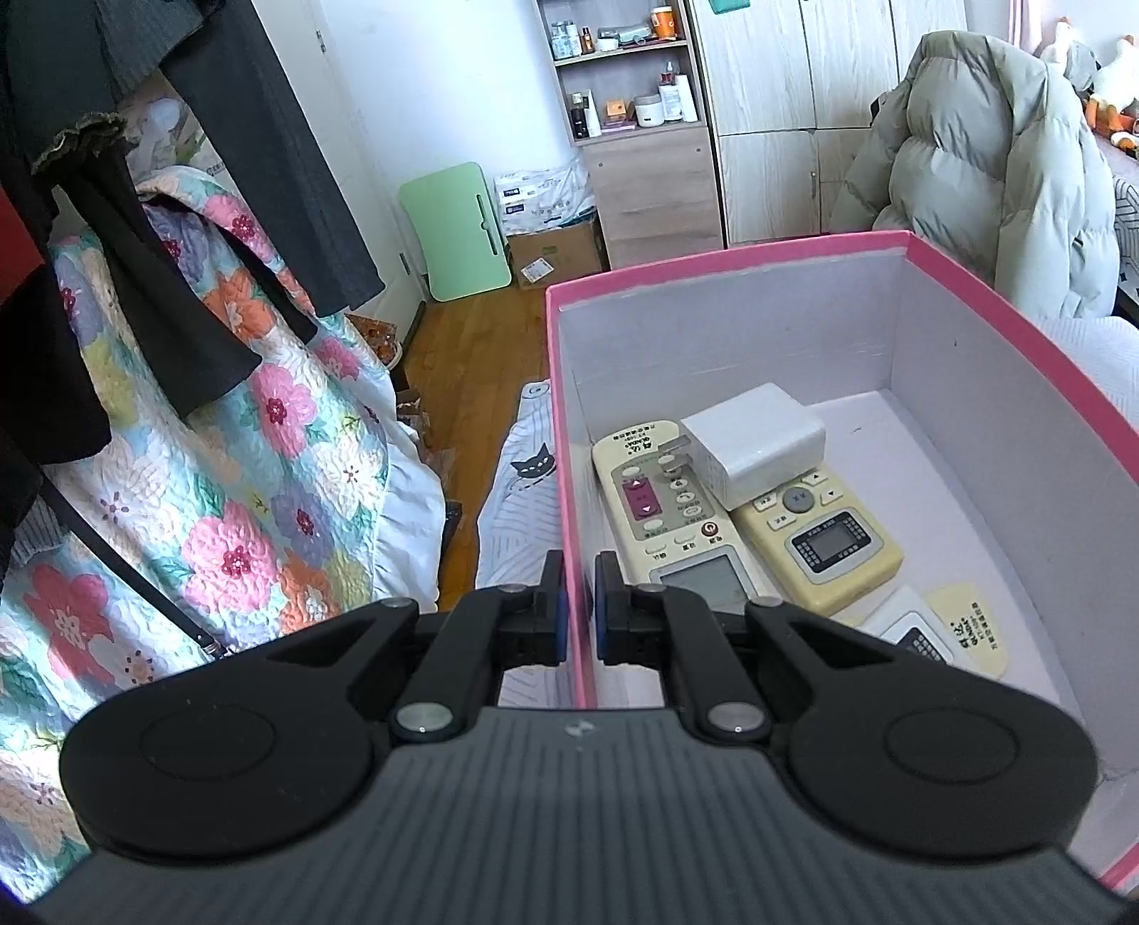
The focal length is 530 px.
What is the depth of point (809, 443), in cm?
22.7
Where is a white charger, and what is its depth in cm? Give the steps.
Location: (753, 441)
Endpoints: (731, 398), (776, 487)
Span in the image = sqrt((776 - 731)^2 + (487 - 398)^2) = 100 px
Real span: about 4.7 cm
Distance from the camera = focal length * real span / span in the image = 530 * 4.7 / 100 = 24.9 cm
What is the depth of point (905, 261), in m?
0.23
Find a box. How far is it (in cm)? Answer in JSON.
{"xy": [990, 457], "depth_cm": 19.9}
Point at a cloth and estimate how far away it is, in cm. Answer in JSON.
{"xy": [227, 72], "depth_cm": 49.2}
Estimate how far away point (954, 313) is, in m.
0.21
